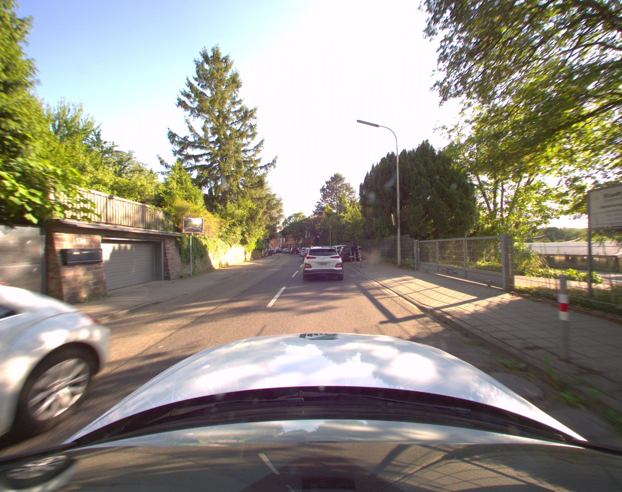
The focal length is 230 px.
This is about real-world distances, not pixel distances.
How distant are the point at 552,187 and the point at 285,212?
5128 cm

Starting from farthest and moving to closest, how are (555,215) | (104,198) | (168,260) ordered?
1. (168,260)
2. (104,198)
3. (555,215)

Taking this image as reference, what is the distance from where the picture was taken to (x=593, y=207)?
5.02 m

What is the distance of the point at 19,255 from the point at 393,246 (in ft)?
52.8

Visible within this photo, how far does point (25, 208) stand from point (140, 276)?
5.56 meters

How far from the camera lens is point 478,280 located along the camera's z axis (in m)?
7.70

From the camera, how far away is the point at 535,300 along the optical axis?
5.28 metres

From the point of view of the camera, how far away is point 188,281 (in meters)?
11.4

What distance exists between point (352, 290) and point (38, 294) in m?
7.08

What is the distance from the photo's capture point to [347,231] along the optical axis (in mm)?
31298

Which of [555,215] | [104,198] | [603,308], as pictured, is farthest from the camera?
[104,198]

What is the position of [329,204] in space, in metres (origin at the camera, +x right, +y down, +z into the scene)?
(2.88, -8.25, 48.46)

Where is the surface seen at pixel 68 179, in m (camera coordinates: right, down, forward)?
(-6.27, -1.64, 5.91)

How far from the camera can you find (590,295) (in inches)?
203

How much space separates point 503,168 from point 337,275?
6744 mm

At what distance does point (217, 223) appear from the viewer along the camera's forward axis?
1837 cm

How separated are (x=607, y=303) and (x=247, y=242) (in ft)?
90.0

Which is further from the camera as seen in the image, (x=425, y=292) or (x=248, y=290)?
(x=248, y=290)

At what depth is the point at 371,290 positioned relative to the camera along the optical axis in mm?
7994

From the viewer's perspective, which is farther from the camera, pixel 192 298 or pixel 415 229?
pixel 415 229

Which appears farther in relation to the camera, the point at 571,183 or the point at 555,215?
the point at 555,215

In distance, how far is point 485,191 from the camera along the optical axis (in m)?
20.1

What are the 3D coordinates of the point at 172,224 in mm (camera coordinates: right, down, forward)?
(-7777, -1063, 12647)
